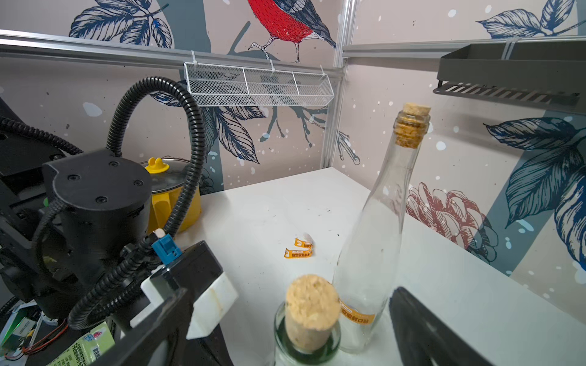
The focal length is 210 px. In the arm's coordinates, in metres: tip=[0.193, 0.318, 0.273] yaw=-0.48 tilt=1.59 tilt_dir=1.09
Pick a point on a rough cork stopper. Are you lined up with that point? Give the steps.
Rough cork stopper: at (412, 122)
Spot straight below the gripper: (292, 298)
Error right in the picture ≈ 0.103 m
Error up in the picture ≈ 0.126 m
Picture right, in the arm's axes = (cos(yaw), sin(yaw)) = (cos(-0.48), sin(-0.48)) = (0.887, -0.462)
Picture up, in the arm's axes = (-sin(yaw), cos(yaw)) = (0.462, 0.887)
Move = error right × picture right + error up × picture up = 0.103 × (0.887, -0.462) + 0.126 × (0.462, 0.887) = (0.150, 0.064) m
Goal = tip + move = (0.193, 0.318) + (0.150, 0.064) = (0.343, 0.382) m
Distance to move = √(0.150² + 0.064²) = 0.163 m
Lined up (within 0.02 m)? 0.163 ≥ 0.02, so no
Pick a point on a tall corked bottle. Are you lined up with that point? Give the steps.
Tall corked bottle: at (365, 273)
Spot straight below the gripper: (292, 298)
Error right in the picture ≈ 0.095 m
Error up in the picture ≈ 0.112 m
Picture right, in the arm's axes = (cos(yaw), sin(yaw)) = (cos(-0.48), sin(-0.48)) = (0.887, -0.462)
Picture up, in the arm's axes = (-sin(yaw), cos(yaw)) = (0.462, 0.887)
Move = error right × picture right + error up × picture up = 0.095 × (0.887, -0.462) + 0.112 × (0.462, 0.887) = (0.136, 0.055) m
Goal = tip + move = (0.193, 0.318) + (0.136, 0.055) = (0.329, 0.373) m
Distance to move = √(0.136² + 0.055²) = 0.147 m
Lined up (within 0.02 m)? 0.147 ≥ 0.02, so no
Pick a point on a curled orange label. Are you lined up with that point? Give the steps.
Curled orange label: at (361, 318)
Spot straight below the gripper: (292, 298)
Error right in the picture ≈ 0.103 m
Error up in the picture ≈ 0.105 m, ignoring height (the point only appears below the landing spot because of the viewpoint)
Picture right, in the arm's axes = (cos(yaw), sin(yaw)) = (cos(-0.48), sin(-0.48)) = (0.887, -0.462)
Picture up, in the arm's axes = (-sin(yaw), cos(yaw)) = (0.462, 0.887)
Move = error right × picture right + error up × picture up = 0.103 × (0.887, -0.462) + 0.105 × (0.462, 0.887) = (0.140, 0.046) m
Goal = tip + move = (0.193, 0.318) + (0.140, 0.046) = (0.333, 0.364) m
Distance to move = √(0.140² + 0.046²) = 0.147 m
Lined up (within 0.02 m)? 0.147 ≥ 0.02, so no
